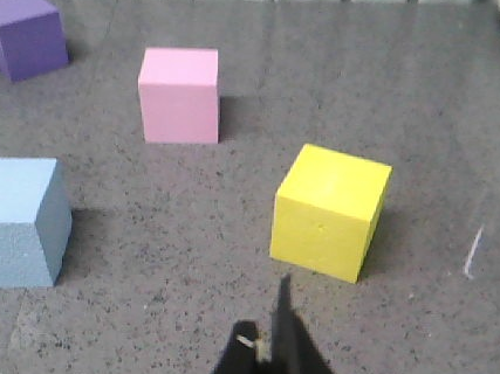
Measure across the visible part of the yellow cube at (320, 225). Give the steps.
True size ≈ 8.1 cm
Edge pixels: (307, 267), (344, 153)
Size in pixels = √((344 - 307)² + (267 - 153)²) = 120 px
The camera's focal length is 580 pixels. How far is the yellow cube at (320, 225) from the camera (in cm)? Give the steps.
Distance = focal length × true size / size in pixels = 580 × 8.1 / 120 = 39.1 cm
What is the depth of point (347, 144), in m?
0.503
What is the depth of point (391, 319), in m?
0.364
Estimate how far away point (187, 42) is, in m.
0.634
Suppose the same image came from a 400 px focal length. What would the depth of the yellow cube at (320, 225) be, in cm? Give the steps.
Distance = focal length × true size / size in pixels = 400 × 8.1 / 120 = 27.0 cm
